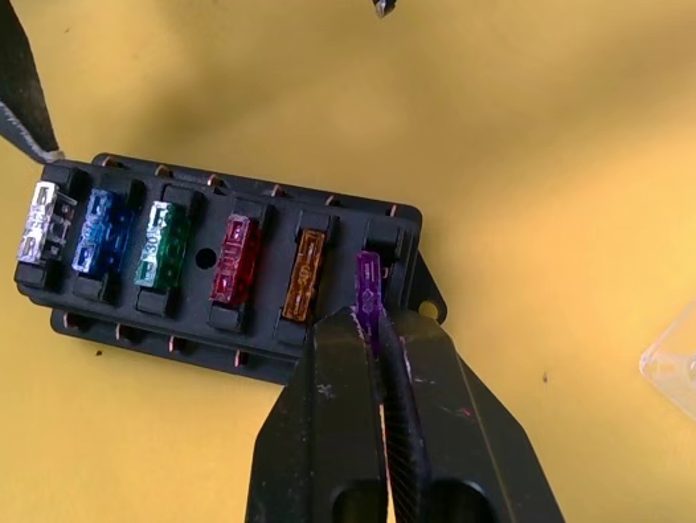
Which lies at the greater depth: the purple fuse near column 367, row 285 or the point at column 441, row 356?
The purple fuse near column 367, row 285.
As seen in the photo, which lies farther from the camera: the fuse box near column 216, row 260 or the point at column 311, row 417?
The fuse box near column 216, row 260.
does the point at column 349, row 303 exceed 50 mm in distance from the camera
Yep.
Range to the point at column 139, row 72?
About 155 mm.
Estimate the camera's range to the point at column 189, row 298.
About 119 mm.
Camera-to-point at column 500, row 192 range?
About 138 mm.
For this image, determine the depth of the point at column 265, row 172.
About 146 mm.
